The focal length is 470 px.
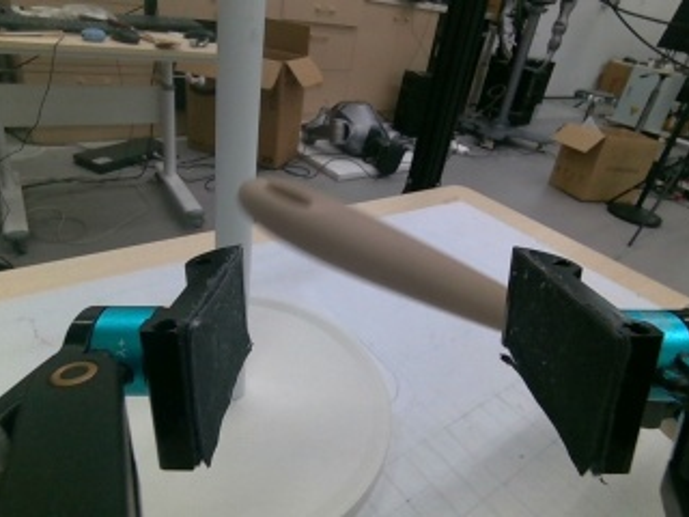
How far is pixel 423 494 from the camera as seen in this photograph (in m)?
0.271

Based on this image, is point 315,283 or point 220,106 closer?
point 220,106

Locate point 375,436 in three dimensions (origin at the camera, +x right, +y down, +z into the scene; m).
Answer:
(0.019, 0.109, 0.288)

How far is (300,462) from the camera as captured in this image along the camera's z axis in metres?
0.265

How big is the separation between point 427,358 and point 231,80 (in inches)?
10.35

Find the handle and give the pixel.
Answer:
(371, 257)

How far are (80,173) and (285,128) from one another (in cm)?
96.2

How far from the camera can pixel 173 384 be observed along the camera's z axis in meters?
0.071

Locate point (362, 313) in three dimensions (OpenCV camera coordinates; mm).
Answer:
(16, 48, 410)

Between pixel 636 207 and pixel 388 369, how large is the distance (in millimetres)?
2768

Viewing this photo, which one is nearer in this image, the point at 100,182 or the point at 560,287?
the point at 560,287

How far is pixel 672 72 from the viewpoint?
10.351 ft

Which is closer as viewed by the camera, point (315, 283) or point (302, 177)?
point (315, 283)

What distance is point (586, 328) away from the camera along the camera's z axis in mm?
75

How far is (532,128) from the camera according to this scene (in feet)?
12.244

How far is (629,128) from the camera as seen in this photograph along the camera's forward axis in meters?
3.365

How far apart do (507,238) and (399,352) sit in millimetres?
287

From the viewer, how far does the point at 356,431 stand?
0.289 metres
